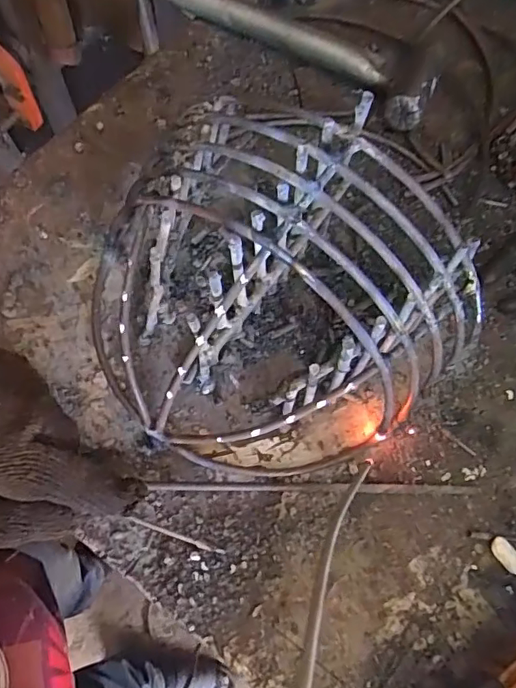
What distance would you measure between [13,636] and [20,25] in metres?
1.062

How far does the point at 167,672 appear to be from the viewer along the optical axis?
105.2cm

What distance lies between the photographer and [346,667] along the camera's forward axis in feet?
0.998

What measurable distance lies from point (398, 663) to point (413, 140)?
14.20 inches

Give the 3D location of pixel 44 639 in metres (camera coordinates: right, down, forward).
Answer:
(-0.116, 0.161, 0.292)

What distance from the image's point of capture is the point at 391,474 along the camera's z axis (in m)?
0.342

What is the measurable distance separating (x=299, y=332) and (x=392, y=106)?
18.4cm

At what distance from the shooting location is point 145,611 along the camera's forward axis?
1105mm

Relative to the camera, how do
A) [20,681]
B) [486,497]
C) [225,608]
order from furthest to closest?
[486,497]
[225,608]
[20,681]

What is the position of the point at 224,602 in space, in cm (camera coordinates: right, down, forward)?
(-1.9, 14.8, 30.8)

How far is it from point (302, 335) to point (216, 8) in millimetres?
277

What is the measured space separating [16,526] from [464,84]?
1.499 ft

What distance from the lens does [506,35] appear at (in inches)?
18.02

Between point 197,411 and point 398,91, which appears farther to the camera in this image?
point 398,91

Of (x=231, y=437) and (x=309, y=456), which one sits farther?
(x=309, y=456)

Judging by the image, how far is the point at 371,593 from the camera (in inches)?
12.56

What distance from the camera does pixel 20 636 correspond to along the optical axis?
270mm

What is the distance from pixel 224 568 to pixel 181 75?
1.214 ft

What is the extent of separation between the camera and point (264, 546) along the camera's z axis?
0.322 meters

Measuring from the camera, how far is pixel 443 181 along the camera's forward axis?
1.324 ft

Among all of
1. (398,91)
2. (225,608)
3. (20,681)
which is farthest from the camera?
(398,91)

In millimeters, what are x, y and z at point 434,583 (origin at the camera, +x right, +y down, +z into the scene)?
(106, 144, 323)

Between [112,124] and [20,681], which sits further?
[112,124]
